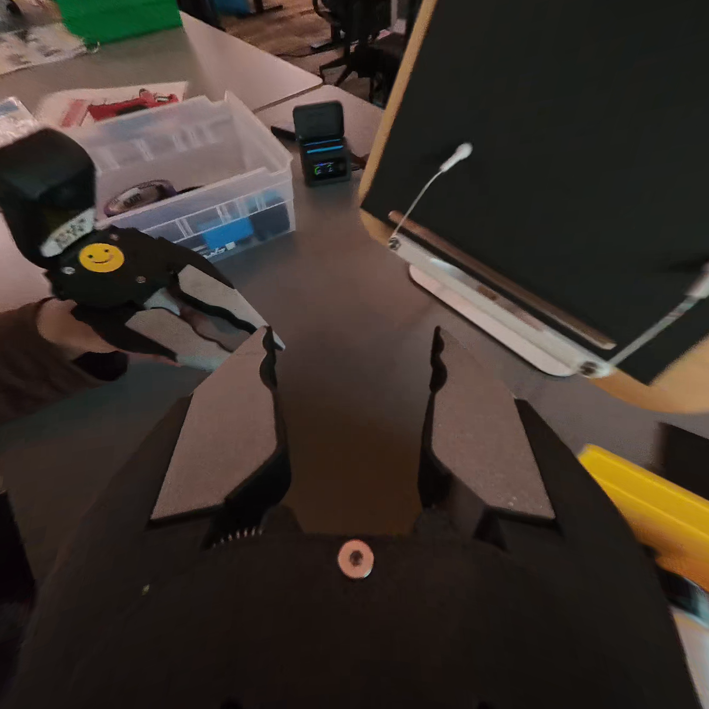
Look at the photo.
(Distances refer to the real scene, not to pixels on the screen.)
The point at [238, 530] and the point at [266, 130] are 45.2 cm apart.
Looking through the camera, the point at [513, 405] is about 8.7 cm away.
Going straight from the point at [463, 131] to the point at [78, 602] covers 32.0 cm.
